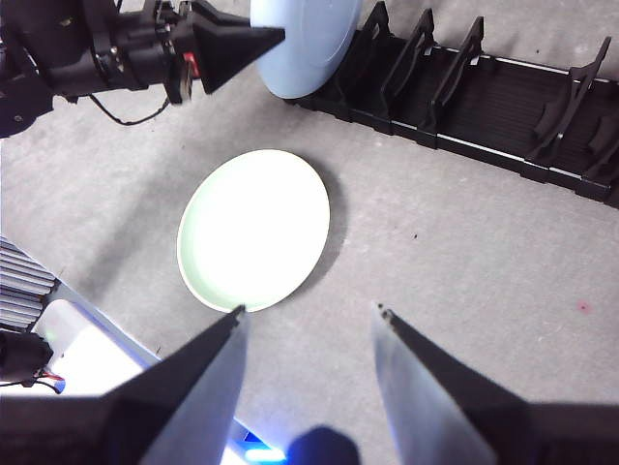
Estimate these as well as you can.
To line the gripper up with the green plate at pixel x=255, y=227, it needs to move 0.074 meters to the left.
The in-plane displacement between the gripper axis and the rack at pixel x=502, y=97 amounts to 0.195 meters to the right and 0.037 meters up.
The left/right gap between the gripper fingers and the blue plate at pixel x=309, y=40 measures 0.006 meters to the left.
The vertical component of the blue plate at pixel x=309, y=40's offset from the gripper axis, in the wrist image, is 0.091 meters up.
